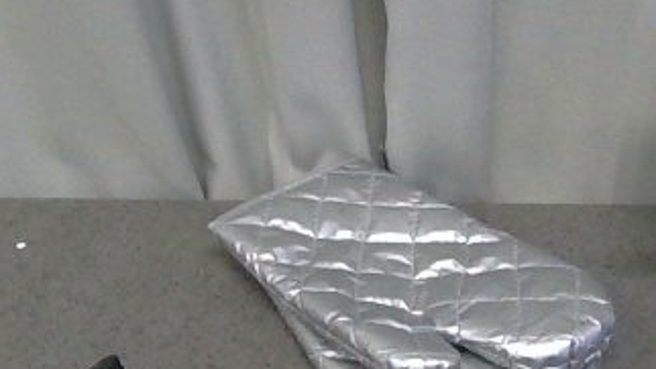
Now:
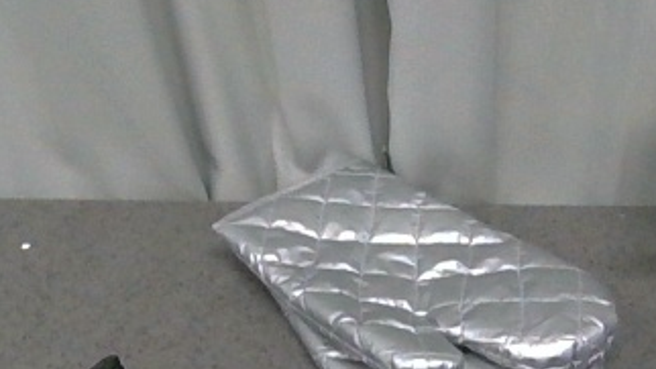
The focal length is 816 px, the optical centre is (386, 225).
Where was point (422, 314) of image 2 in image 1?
[419, 314]
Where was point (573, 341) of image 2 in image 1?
[570, 340]
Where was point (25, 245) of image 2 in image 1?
[20, 244]
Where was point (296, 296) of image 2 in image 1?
[292, 295]
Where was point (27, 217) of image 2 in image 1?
[22, 216]
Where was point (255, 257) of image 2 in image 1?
[251, 257]
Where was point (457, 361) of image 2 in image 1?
[454, 361]
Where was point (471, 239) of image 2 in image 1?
[468, 238]
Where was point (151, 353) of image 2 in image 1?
[147, 353]
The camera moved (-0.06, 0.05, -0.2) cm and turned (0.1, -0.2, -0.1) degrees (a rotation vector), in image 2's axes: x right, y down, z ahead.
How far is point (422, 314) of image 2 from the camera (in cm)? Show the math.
Same point in image 1: (419, 314)
Lens distortion: small
Corrected for the turn = (419, 314) rotated by (-0.1, 0.2, 0.1) degrees = (422, 316)
Disparity in y = 316 − 314 = 2 px, too small to triangulate
Depth ≈ 51.0 cm
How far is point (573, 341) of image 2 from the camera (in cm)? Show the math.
Same point in image 1: (570, 340)
Lens distortion: small
Corrected for the turn = (570, 340) rotated by (-0.1, 0.2, 0.1) degrees = (573, 342)
Disparity in y = 342 − 341 = 1 px, too small to triangulate
Depth ≈ 47.2 cm
